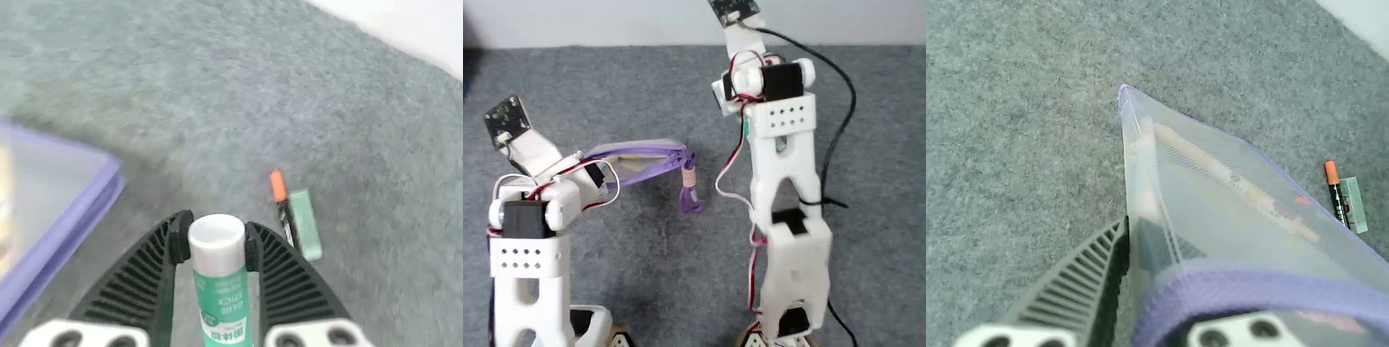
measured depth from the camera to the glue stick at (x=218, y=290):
12.1 centimetres
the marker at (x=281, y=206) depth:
29.7 centimetres
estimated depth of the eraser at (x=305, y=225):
29.8 centimetres
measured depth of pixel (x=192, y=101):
29.9 centimetres
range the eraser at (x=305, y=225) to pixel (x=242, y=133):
10.2 centimetres
